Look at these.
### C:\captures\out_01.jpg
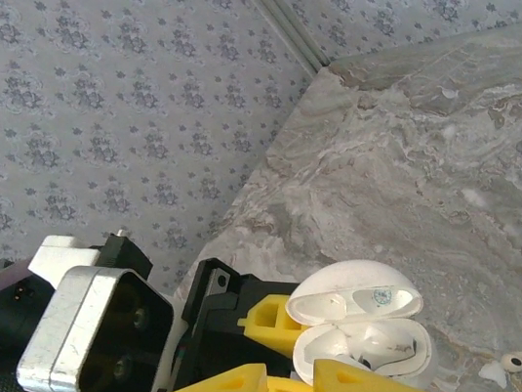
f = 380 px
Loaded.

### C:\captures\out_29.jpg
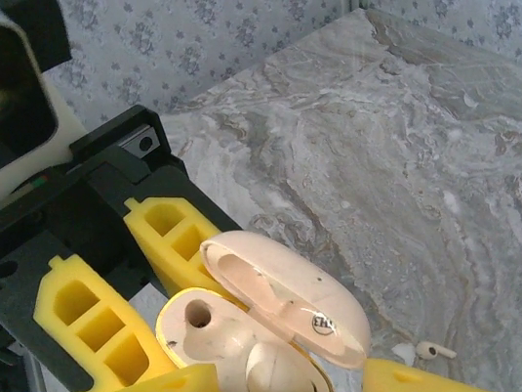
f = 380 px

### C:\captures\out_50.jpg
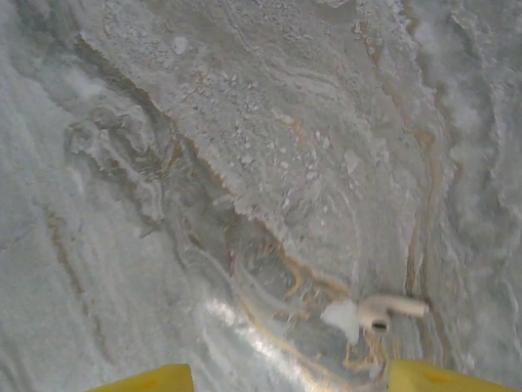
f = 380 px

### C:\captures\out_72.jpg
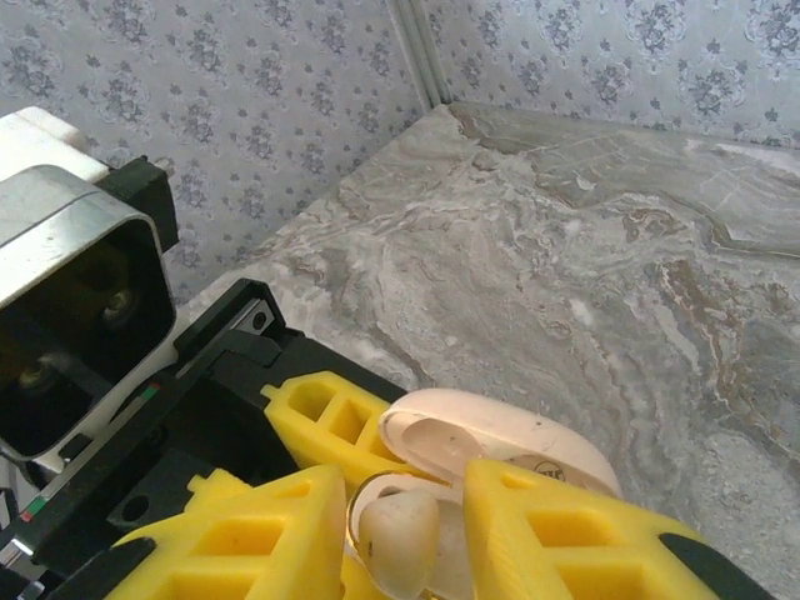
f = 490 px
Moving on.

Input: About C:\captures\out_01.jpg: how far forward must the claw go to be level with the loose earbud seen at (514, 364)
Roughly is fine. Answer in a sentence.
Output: The approach-axis offset between the TCP and the loose earbud seen at (514, 364) is 150 millimetres.
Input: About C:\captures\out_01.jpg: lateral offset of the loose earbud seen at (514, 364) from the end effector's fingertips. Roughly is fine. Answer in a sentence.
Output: The horizontal offset in the image from the tool tip to the loose earbud seen at (514, 364) is 175 millimetres right.
